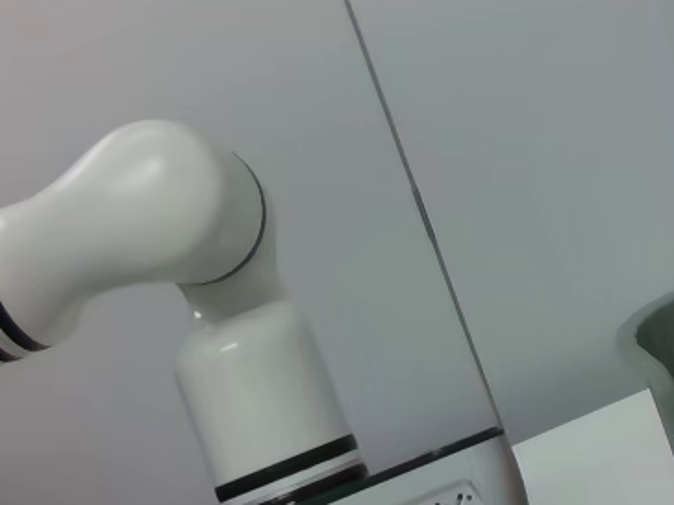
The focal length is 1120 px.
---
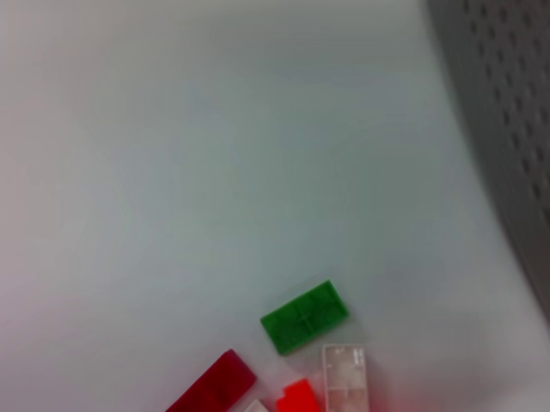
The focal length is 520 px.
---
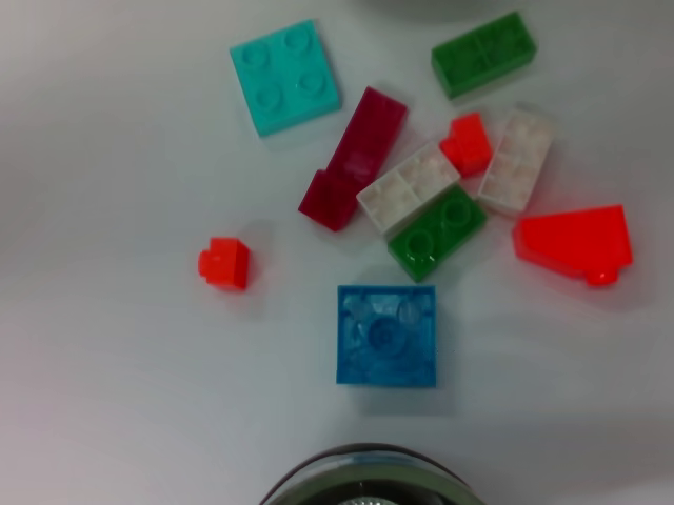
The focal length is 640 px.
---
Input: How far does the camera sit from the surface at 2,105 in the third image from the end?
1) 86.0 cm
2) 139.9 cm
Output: 1) 86.0 cm
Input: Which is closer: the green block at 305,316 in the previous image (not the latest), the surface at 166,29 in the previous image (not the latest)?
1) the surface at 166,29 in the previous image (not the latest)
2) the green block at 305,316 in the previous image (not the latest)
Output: 2) the green block at 305,316 in the previous image (not the latest)
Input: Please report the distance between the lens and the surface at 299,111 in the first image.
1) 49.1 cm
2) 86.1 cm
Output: 2) 86.1 cm
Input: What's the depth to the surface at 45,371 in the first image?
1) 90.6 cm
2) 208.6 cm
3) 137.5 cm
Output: 1) 90.6 cm
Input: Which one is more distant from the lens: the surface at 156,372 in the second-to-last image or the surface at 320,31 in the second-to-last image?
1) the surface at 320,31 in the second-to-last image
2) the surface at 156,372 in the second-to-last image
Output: 1) the surface at 320,31 in the second-to-last image
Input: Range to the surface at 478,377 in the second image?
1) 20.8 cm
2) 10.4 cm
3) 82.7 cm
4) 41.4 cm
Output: 1) 20.8 cm
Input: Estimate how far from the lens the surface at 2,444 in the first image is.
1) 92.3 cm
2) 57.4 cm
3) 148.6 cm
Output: 1) 92.3 cm
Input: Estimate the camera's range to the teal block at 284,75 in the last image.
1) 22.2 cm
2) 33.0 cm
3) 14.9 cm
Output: 1) 22.2 cm
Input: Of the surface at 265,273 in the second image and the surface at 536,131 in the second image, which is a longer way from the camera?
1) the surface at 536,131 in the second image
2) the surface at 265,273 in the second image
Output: 2) the surface at 265,273 in the second image
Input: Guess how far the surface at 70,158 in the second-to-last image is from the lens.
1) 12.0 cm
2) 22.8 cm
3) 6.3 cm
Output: 2) 22.8 cm
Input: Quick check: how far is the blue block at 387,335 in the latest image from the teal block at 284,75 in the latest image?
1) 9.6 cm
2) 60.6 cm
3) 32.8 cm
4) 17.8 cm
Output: 1) 9.6 cm
